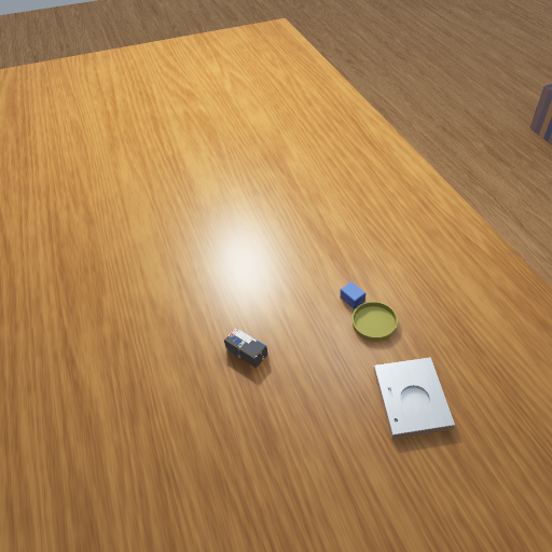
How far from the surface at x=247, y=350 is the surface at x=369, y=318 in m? Around 0.20m
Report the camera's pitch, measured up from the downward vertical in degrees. Around 43 deg
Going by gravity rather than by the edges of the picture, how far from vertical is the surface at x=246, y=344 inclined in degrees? Around 90 deg
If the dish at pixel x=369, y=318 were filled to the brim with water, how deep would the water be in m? Around 0.01m
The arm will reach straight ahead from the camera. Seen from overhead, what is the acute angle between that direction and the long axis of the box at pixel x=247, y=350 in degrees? Around 47 deg
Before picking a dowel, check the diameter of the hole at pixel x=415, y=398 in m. Around 0.04m
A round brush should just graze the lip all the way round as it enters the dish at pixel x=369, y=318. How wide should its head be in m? Around 0.07m
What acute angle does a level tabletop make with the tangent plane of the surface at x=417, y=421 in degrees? Around 0 deg
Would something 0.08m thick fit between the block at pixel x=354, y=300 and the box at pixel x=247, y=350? Yep
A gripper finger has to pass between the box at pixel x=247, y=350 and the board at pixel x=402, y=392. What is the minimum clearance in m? Around 0.16m
